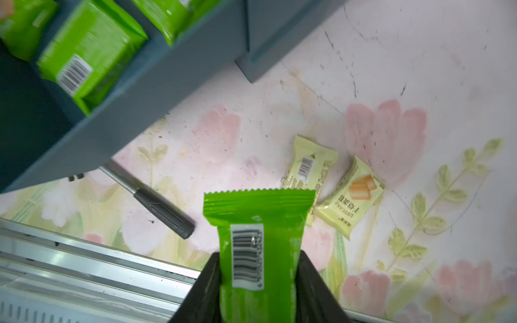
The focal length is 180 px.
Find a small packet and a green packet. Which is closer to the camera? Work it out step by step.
Small packet: pixel (359, 190), depth ≈ 21.2 cm
Green packet: pixel (97, 41), depth ≈ 12.9 cm
Depths: 12.9 < 21.2
Closer to the camera: green packet
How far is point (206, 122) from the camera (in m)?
0.222
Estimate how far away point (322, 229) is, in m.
0.234
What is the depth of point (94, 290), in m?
0.238
